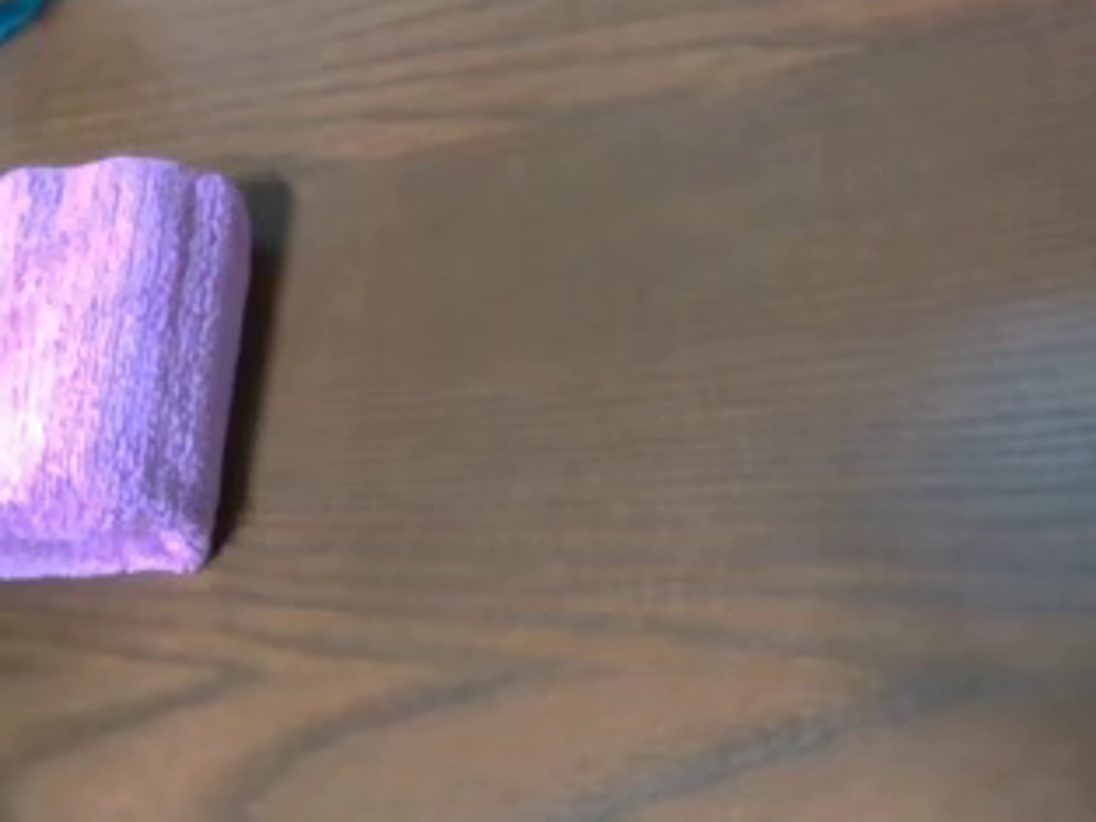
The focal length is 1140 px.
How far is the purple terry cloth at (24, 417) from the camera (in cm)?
37.3
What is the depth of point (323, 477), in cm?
33.8
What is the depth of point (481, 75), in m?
0.37
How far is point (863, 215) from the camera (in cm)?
29.1
